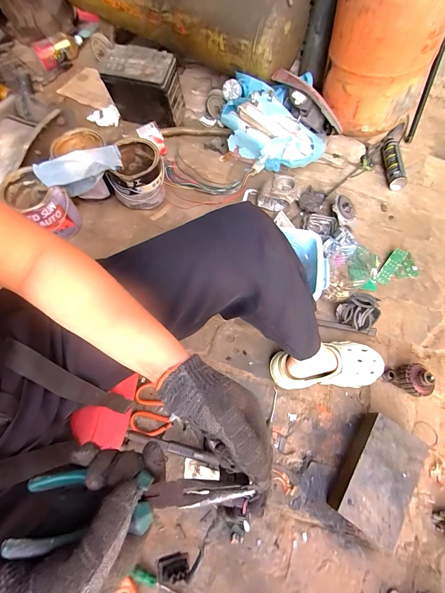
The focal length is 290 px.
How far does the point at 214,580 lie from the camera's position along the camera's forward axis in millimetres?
573

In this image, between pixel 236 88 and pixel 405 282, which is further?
pixel 236 88

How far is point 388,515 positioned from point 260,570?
27.6cm

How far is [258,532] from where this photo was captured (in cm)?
59.4

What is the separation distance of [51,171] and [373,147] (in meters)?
1.058

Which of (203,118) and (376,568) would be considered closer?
(376,568)

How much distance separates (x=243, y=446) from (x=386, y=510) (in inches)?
21.00

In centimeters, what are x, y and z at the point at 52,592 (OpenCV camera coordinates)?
(-10.8, 18.8, 18.1)

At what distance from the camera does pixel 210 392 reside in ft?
0.832

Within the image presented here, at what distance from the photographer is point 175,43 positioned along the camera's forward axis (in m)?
1.077

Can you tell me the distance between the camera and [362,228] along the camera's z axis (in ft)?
2.934

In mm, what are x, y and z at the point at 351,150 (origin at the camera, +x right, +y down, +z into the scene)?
(453, -514, 1003)

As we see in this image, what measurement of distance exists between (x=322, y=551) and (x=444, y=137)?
1.294 meters

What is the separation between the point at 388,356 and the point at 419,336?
0.107 metres

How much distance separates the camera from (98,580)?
19.0 cm

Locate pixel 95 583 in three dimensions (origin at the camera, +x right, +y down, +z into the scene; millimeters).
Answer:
(-84, 189, 188)

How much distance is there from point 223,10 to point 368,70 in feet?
1.608

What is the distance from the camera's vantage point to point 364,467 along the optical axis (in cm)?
59.0

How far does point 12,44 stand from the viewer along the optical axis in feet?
4.295

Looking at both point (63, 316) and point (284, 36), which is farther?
point (284, 36)

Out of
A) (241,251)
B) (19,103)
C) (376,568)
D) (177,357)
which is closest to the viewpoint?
(177,357)

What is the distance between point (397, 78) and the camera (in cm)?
78.6

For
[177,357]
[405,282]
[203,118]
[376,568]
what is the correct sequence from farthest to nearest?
[203,118] > [405,282] > [376,568] > [177,357]
